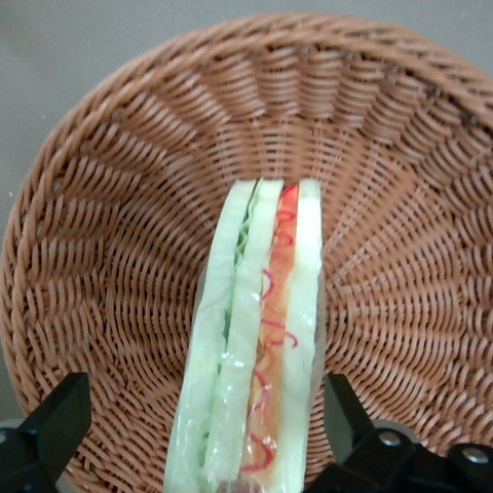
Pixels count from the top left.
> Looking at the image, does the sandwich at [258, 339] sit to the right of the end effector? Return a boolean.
True
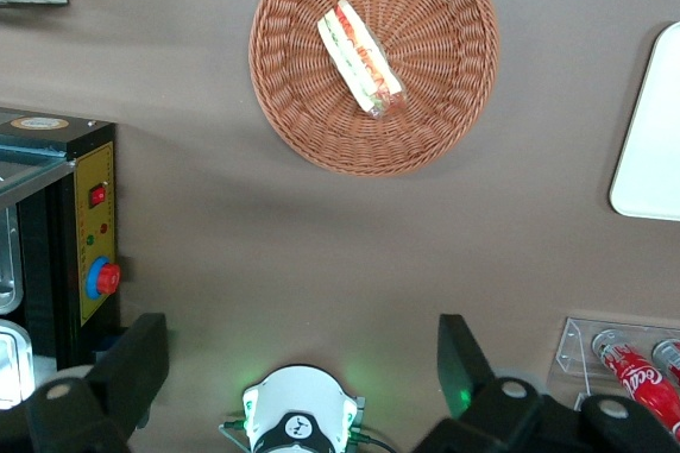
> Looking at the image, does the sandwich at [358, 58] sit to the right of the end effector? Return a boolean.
True
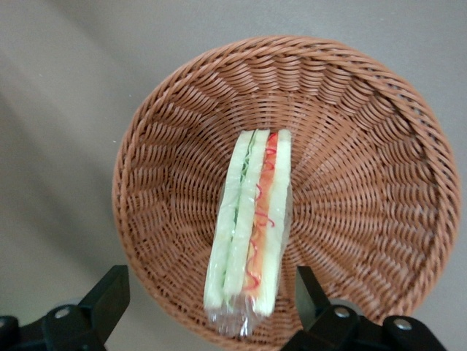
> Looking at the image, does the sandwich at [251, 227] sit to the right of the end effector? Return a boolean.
True
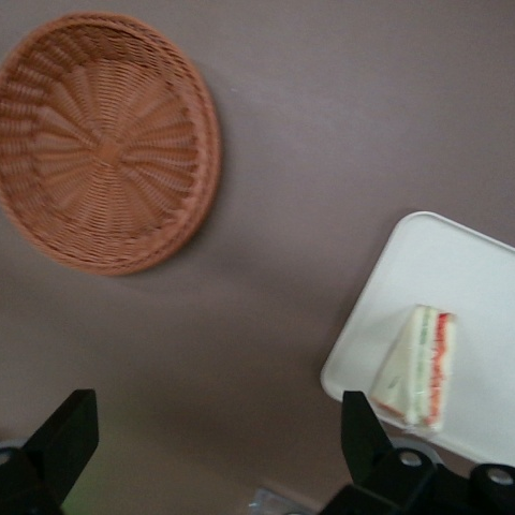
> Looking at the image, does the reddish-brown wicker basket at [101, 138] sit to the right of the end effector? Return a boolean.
False
